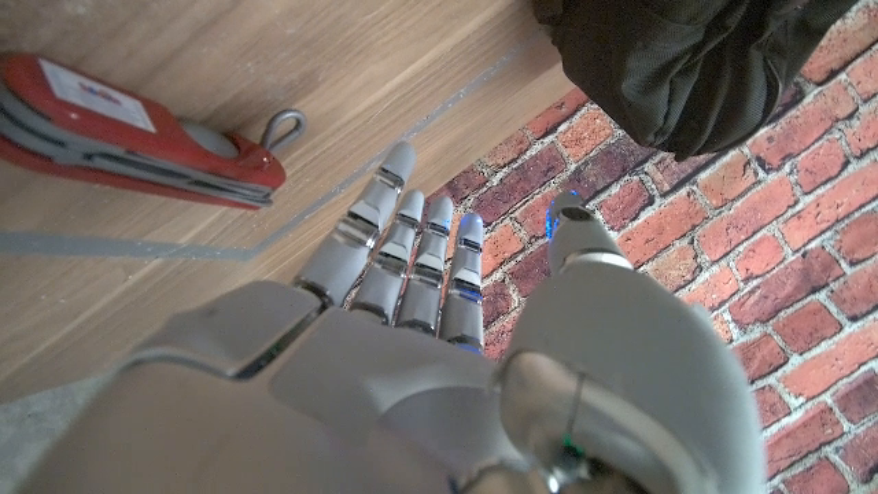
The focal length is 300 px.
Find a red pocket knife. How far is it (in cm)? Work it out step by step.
Pixel: (137, 131)
Endpoints: (130, 189), (149, 101)
Apparent size = √((149 − 130)² + (189 − 101)²) = 90 px
Real size ≈ 3.6 cm
Distance = focal length × real size ÷ apparent size = 300 × 3.6 ÷ 90 = 12.0 cm
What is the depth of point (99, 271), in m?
0.207
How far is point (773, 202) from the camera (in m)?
0.528
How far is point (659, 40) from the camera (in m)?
0.186
